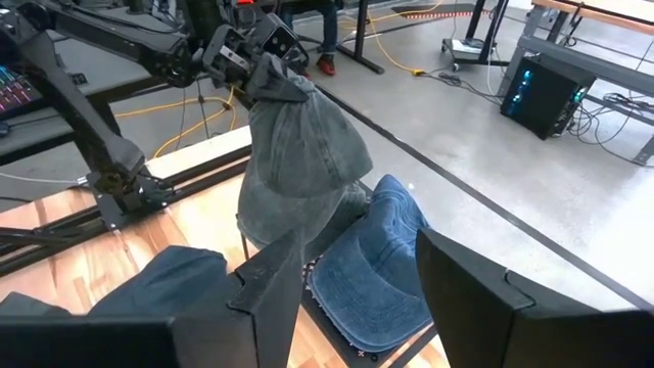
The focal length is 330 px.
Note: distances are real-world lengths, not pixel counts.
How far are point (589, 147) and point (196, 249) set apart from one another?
9.296 ft

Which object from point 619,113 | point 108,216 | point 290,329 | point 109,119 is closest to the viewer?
point 290,329

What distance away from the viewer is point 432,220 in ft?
6.128

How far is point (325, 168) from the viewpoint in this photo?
1.344ft

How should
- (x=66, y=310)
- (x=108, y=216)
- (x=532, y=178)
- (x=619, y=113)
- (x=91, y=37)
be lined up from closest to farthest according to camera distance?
1. (x=91, y=37)
2. (x=66, y=310)
3. (x=108, y=216)
4. (x=532, y=178)
5. (x=619, y=113)

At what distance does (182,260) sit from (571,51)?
2843mm

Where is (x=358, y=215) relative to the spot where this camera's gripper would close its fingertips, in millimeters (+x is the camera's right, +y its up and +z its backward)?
(27, -27, -394)

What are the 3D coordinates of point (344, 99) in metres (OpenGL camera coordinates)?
(0.099, 0.719, -2.797)

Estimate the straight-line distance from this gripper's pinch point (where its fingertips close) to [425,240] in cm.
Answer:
2.1

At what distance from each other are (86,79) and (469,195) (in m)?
1.909

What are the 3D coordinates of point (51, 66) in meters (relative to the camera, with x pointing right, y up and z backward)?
(-0.446, 0.187, -0.519)

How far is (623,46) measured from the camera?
259.2cm

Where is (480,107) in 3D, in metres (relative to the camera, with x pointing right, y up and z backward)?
(1.242, 0.650, -2.780)

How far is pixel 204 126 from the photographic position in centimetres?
245.0

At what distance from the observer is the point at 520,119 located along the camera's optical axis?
2609 millimetres

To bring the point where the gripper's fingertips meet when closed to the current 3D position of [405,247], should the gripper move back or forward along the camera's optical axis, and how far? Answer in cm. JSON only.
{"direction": "forward", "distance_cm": 28.6}

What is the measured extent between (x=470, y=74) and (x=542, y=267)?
2.149 m

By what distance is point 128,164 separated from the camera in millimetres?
646

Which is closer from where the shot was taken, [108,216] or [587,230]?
[108,216]

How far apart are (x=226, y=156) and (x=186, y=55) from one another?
1.435 ft

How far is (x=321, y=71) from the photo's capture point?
315.8 centimetres

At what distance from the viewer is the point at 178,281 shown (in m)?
0.566

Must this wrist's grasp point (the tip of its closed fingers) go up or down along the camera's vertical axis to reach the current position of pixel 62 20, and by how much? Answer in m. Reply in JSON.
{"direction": "up", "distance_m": 0.248}

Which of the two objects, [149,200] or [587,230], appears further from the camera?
[587,230]

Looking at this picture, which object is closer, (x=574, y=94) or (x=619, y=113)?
(x=574, y=94)

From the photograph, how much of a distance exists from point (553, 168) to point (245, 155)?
2.199 meters

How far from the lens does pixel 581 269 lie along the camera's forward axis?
1656 millimetres
